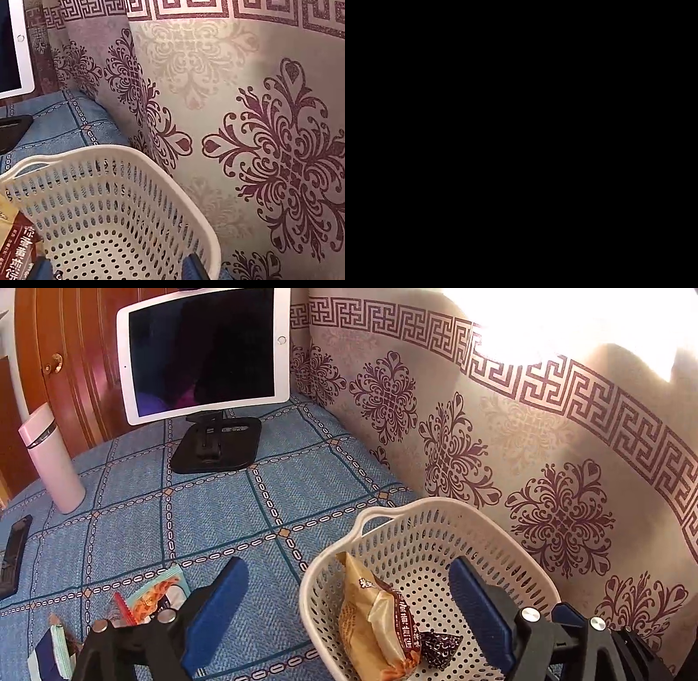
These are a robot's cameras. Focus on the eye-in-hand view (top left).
### Does the spot at pixel (44,83) sit beyond the 100 cm mark from the camera?
no

### Does the spot at pixel (16,93) sit beyond the 60 cm mark from the camera?
no

### Does the spot at pixel (81,243) sit beyond the 50 cm mark from the camera?
no

### Does the spot at pixel (53,200) sit beyond the 18 cm mark from the camera?
yes

### Does the spot at pixel (28,80) sit beyond the 80 cm mark from the camera?
no

### Does the spot at pixel (316,69) sit beyond the 23 cm mark from the camera?
no

